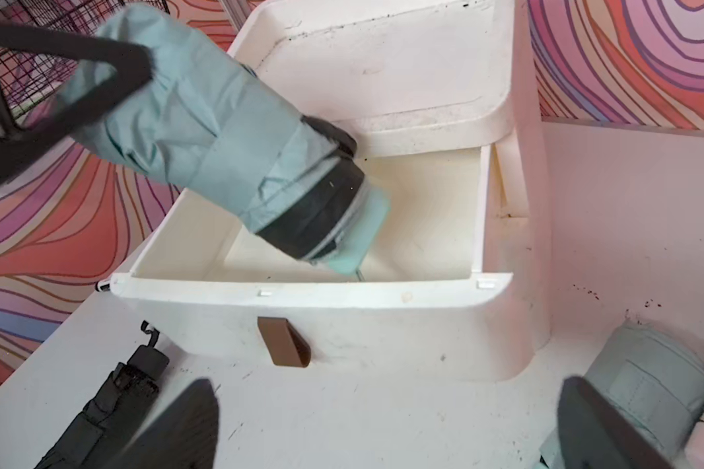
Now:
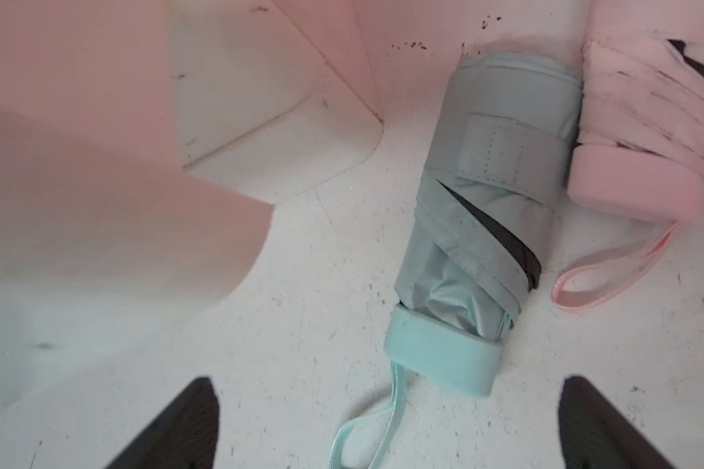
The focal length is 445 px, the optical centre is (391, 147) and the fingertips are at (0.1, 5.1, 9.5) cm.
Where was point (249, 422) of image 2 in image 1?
out of view
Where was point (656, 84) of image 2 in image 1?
out of view
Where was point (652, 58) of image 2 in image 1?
out of view
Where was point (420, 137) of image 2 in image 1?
[581, 357]
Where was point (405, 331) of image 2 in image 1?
out of view
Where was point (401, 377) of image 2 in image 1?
out of view
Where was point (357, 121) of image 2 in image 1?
[542, 324]
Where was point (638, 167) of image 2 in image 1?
out of view
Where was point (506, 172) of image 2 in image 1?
[644, 412]
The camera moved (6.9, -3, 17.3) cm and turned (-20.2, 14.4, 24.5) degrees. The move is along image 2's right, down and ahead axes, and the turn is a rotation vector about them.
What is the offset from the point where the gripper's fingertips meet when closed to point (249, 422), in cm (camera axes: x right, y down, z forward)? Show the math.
Match in image 1: out of view, so can't triangulate
Estimated depth: about 25.8 cm
Right of the camera: about -8.3 cm
Down from the camera: about 14.9 cm
Offset = (right, down, depth) - fingertips = (-8.3, 14.9, 25.8) - (0.1, 5.1, 9.5) = (-8.4, 9.8, 16.3) cm
Between the fingers? no
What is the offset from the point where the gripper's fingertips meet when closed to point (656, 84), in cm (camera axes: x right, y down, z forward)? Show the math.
Match in image 1: out of view, so can't triangulate
Estimated depth: about 19.9 cm
Right of the camera = (x - centre x) * depth / focal length = (656 - 391) * 19.9 / 445 = 11.9 cm
Down from the camera = (y - centre y) * depth / focal length = (84 - 147) * 19.9 / 445 = -2.8 cm
Offset = (right, down, depth) - fingertips = (11.9, -2.8, 19.9) - (0.1, 5.1, 9.5) = (11.8, -7.9, 10.4) cm
Between the fingers? no
